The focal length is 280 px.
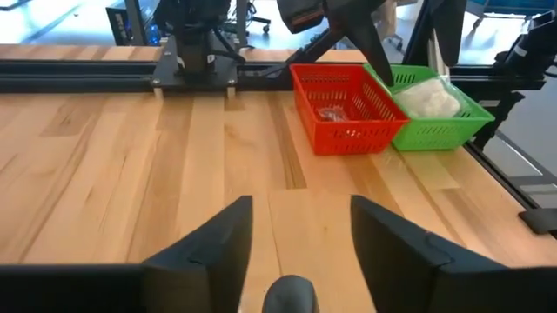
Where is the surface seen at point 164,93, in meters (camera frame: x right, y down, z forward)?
(-0.174, -0.098, 0.420)

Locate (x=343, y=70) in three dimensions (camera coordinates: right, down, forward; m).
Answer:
(0.094, -0.132, 0.420)

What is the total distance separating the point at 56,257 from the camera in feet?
0.74

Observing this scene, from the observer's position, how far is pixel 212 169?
31.6cm

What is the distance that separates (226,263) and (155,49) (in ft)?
1.96

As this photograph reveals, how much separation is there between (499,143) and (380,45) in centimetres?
215.6

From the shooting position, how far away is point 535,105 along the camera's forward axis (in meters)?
2.29

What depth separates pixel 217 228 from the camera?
0.247 feet

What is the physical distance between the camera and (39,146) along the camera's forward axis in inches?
12.66

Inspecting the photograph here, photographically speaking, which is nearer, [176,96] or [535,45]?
[176,96]

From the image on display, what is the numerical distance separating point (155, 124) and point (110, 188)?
0.12 m

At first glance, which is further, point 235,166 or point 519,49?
point 519,49

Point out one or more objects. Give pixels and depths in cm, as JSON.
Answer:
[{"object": "red basket", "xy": [349, 109], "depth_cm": 43.5}]

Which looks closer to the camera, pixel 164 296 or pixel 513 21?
pixel 164 296

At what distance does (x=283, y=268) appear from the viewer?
0.23 metres

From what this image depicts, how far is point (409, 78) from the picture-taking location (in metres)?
0.44

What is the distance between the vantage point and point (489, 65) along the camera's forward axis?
56.1 cm

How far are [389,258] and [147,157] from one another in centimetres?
30.6
